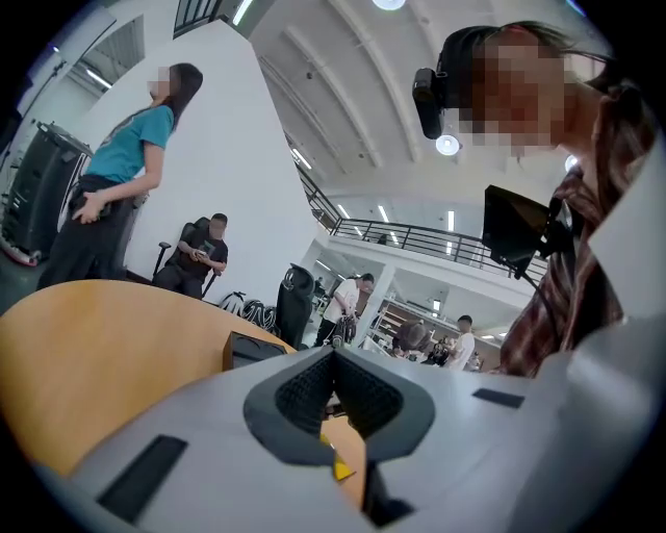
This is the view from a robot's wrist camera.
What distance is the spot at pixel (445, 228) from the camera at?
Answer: About 5.41 m from the camera.
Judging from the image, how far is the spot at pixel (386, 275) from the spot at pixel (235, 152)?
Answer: Around 3.96 m, point to point.
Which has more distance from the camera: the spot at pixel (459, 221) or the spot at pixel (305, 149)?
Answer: That's the spot at pixel (305, 149).
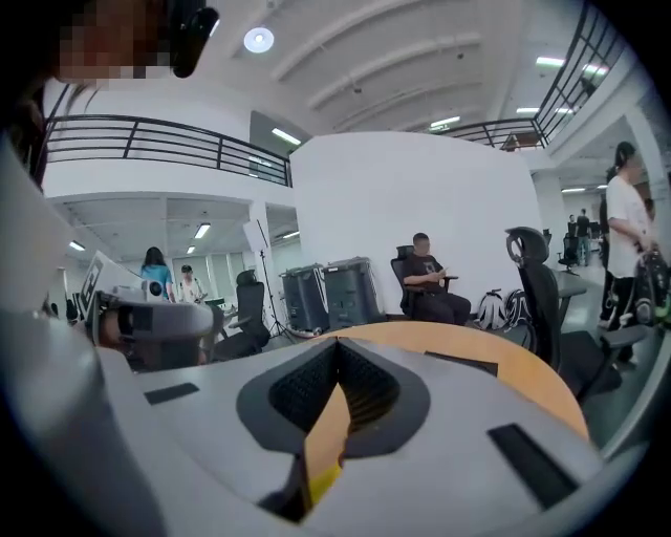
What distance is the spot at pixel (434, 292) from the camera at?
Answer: About 1.56 m from the camera.
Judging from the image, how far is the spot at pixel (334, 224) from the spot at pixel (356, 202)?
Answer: Around 0.58 m, point to point.
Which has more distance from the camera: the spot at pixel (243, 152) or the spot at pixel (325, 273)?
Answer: That's the spot at pixel (243, 152).
